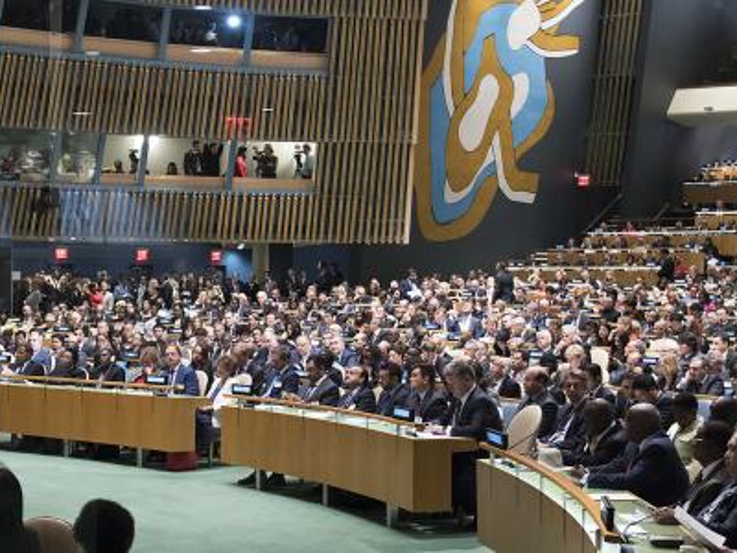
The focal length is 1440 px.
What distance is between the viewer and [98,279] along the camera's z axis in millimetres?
26331

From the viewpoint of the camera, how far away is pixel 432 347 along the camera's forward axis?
618 inches

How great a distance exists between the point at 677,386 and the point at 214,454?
4690 mm

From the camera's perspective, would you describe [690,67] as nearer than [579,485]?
No

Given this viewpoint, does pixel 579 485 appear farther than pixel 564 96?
No

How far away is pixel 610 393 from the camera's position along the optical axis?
10.4m

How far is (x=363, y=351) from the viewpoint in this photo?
16.0 metres

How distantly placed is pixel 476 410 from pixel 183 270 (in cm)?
1910

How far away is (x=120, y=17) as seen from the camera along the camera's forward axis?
25.3m

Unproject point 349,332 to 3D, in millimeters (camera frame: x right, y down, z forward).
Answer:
(-280, 813, 20906)

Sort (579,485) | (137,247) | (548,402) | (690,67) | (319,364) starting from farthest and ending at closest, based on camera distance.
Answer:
(690,67)
(137,247)
(319,364)
(548,402)
(579,485)

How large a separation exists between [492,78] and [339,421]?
18.7 metres

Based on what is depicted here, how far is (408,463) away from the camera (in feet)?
33.3

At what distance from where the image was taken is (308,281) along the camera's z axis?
29.3 m

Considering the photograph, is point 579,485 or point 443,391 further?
point 443,391

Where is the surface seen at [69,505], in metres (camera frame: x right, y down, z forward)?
(-0.70, 0.54, 3.39)

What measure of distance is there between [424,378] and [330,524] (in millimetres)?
1302

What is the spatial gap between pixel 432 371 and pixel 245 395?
8.29 feet

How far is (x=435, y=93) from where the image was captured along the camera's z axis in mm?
28535

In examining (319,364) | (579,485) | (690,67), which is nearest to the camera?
(579,485)

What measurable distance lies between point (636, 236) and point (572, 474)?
2244 centimetres

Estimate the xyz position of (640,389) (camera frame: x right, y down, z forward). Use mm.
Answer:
(1724, 719, 9169)

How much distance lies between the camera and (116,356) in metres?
16.3
